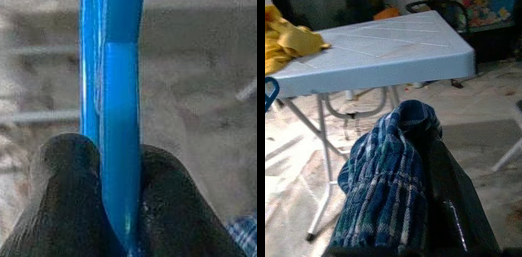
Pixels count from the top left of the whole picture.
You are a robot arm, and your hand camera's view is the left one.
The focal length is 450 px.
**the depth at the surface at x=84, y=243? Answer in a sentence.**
The camera is 6.1cm from the surface at x=84, y=243.

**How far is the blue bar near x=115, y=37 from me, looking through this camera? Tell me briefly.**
Estimated at 7.5cm.

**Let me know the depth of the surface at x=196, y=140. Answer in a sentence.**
The depth is 107.5cm.

